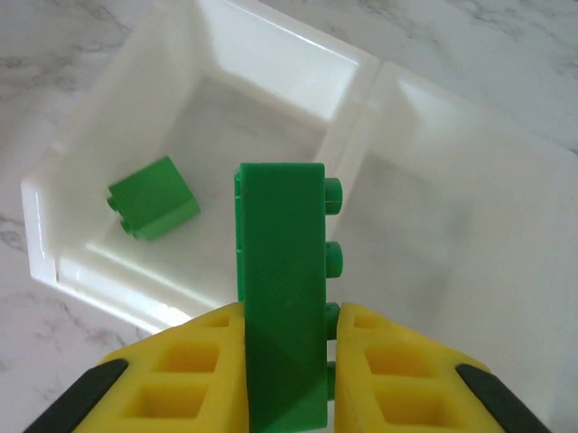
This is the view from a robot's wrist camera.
**Which horizontal direction in the camera image points from the green plastic brick located at (285, 259) toward the small green lego located at (153, 200): left or right?
1. left
2. right**
1

**In a vertically flipped version of this photo, is the small green lego located at (153, 200) on the right or left?
1. right
2. left**
2

**To bring the camera into contact with one of the small green lego located at (153, 200) or the green plastic brick located at (285, 259), which needs more travel?
1. the small green lego
2. the green plastic brick**
1

**Suppose the small green lego located at (153, 200) and the green plastic brick located at (285, 259) were shifted, keeping their distances from the camera, so it looked straight through both. Which would be in front, the small green lego located at (153, 200) or the green plastic brick located at (285, 259)?
1. the green plastic brick
2. the small green lego**
1

